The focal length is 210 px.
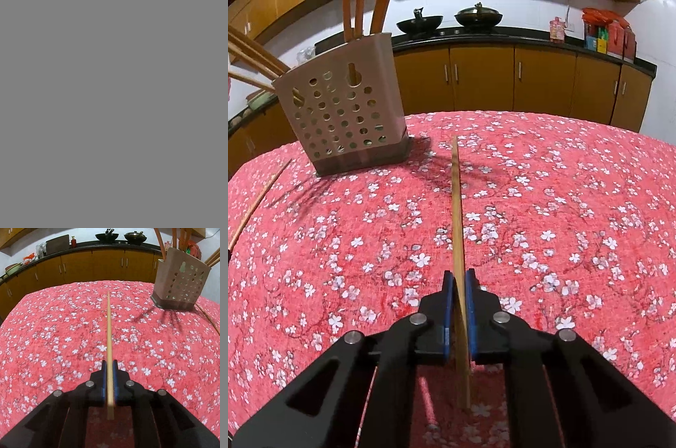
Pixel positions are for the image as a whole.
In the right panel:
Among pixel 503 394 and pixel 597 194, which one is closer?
pixel 503 394

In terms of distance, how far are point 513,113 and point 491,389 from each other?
351mm

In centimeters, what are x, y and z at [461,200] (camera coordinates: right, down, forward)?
(0.8, -2.0, 17.8)

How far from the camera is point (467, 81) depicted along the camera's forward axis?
1071 mm

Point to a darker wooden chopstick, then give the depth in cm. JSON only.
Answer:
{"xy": [457, 207], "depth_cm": 16.6}

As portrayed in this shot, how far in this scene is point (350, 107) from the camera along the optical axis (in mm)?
171

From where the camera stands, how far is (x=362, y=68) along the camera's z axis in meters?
0.139

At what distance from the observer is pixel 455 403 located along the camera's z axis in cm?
8.3

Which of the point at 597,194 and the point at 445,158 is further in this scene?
the point at 445,158

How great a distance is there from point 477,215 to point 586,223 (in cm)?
9.2

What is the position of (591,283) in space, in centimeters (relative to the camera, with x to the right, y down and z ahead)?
(9.4, 4.0, 11.7)

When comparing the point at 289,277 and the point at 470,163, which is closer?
the point at 289,277

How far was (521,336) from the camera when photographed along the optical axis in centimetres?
6.7

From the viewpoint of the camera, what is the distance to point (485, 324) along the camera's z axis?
0.078 m

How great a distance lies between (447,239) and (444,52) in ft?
4.126

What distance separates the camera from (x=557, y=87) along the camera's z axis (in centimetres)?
104.1

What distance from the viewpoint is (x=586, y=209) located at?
159mm

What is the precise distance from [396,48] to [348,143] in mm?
1174

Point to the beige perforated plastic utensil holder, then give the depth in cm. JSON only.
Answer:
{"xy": [346, 124], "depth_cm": 18.5}
